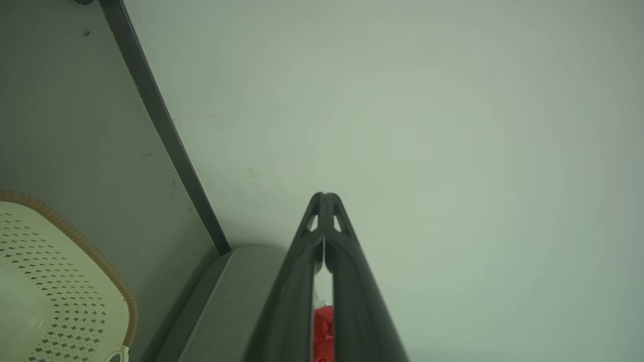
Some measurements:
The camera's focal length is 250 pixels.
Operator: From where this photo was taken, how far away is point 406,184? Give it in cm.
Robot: 52.9 cm
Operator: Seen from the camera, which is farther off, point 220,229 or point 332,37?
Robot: point 220,229
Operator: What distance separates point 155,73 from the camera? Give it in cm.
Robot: 50.7 cm
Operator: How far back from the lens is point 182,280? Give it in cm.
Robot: 68.5 cm
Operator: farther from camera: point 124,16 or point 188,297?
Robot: point 188,297
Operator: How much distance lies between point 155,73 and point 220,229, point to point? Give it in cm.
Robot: 43.5 cm
